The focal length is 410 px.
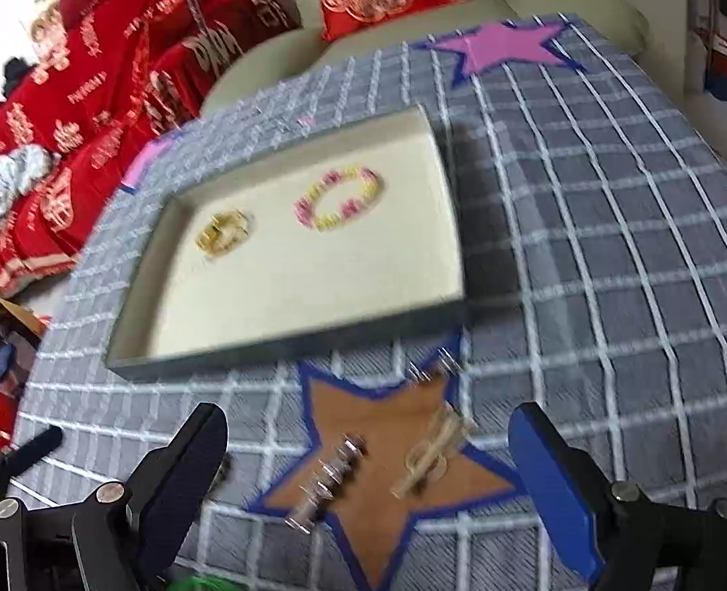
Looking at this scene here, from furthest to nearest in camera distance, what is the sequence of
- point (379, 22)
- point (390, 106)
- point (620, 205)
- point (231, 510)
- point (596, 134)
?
point (379, 22), point (390, 106), point (596, 134), point (620, 205), point (231, 510)

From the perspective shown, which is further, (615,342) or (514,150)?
(514,150)

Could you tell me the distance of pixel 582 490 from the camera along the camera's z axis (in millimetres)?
70

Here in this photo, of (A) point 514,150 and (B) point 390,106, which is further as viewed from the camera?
(B) point 390,106

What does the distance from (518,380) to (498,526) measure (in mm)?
78

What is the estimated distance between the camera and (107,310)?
1.277 feet

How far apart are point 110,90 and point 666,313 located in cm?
201.4

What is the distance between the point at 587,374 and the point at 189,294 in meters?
0.315

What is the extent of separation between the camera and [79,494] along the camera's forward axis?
26.3 centimetres

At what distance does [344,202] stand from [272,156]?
0.102 metres

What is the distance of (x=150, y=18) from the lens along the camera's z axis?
47.26 inches

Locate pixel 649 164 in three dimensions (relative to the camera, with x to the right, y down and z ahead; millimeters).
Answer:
(222, -102, 246)

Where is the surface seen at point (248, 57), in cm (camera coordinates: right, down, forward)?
(-29.5, -61.2, 88.4)

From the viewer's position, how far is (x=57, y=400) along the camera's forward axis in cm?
34.4

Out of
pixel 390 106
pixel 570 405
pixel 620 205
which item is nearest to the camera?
pixel 570 405

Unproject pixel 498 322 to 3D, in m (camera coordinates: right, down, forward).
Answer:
(0.078, 0.016, 0.226)

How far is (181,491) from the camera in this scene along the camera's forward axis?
8.1 centimetres

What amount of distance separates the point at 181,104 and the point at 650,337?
1.154 metres

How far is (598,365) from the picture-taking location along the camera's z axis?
0.189 m

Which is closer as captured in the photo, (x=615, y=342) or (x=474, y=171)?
(x=615, y=342)

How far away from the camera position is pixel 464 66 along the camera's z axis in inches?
15.99

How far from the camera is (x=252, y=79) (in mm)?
807

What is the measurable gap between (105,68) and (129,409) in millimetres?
1809
